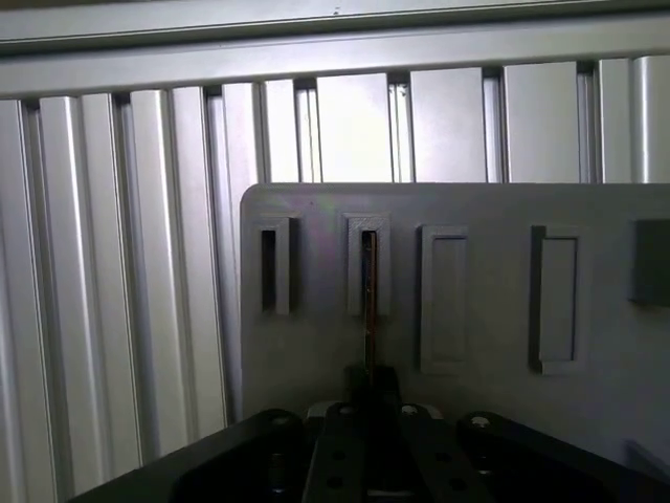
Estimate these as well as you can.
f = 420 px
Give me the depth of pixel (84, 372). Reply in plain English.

The depth is 18.2 centimetres.

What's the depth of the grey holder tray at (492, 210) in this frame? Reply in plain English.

It's 16.5 centimetres away.

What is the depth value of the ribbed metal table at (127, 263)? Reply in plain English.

It's roughly 18.0 centimetres from the lens.

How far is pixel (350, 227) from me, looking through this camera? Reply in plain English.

Roughly 15.8 centimetres.

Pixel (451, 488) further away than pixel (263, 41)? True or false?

false

